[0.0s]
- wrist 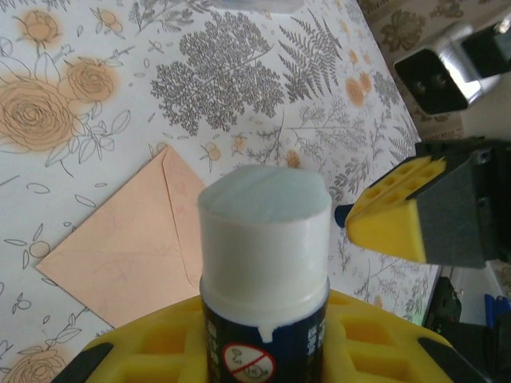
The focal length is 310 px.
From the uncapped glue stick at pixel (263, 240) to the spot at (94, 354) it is 4.4 cm.
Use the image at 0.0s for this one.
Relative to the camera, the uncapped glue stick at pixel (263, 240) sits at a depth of 4.6 cm.
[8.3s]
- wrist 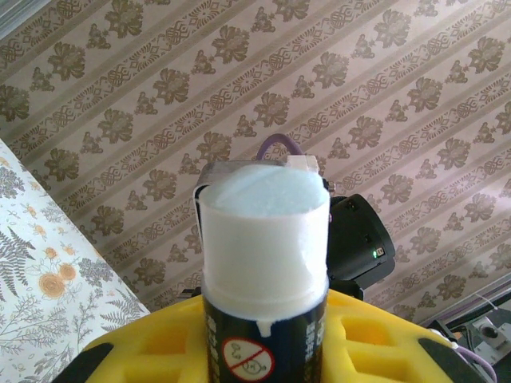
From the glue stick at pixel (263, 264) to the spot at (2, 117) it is 74.8 cm.
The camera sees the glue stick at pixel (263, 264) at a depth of 4.7 cm.
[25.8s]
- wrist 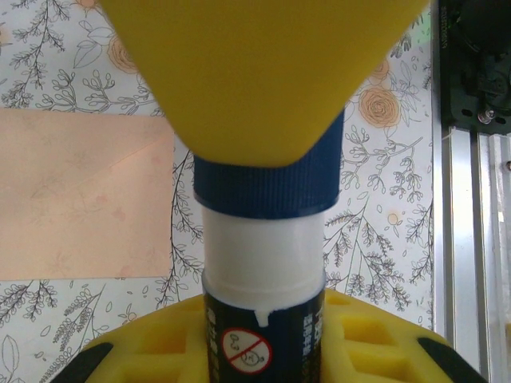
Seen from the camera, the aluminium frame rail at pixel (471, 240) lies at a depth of 25.7 cm.
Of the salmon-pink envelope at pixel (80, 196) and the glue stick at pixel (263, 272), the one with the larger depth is the salmon-pink envelope.
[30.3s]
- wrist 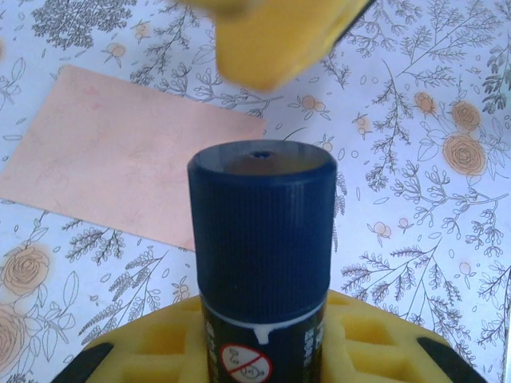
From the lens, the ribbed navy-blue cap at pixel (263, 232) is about 4.3 cm away.
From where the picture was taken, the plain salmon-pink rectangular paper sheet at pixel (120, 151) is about 22.1 cm away.
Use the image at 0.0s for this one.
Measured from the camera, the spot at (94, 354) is 6.1 cm away.
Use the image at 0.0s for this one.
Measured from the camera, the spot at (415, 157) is 19.7 cm away.
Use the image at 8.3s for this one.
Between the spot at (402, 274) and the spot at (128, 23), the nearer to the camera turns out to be the spot at (128, 23).
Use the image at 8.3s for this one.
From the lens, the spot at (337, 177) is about 64.2 cm away.
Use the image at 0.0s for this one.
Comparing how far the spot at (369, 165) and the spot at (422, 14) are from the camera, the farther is the spot at (422, 14).
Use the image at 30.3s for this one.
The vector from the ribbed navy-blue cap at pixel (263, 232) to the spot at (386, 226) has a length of 21.1 cm.
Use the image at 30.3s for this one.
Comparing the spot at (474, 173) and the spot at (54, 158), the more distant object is the spot at (474, 173).
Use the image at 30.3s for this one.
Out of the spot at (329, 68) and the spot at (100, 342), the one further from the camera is the spot at (329, 68).
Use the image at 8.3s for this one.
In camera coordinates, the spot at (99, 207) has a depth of 63.7 cm.
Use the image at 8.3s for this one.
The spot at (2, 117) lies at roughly 59.0 cm from the camera.
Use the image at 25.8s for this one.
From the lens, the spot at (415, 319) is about 23.4 cm away.
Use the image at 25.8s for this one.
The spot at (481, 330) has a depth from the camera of 24.2 cm.
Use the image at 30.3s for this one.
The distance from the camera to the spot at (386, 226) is 23.1 cm.
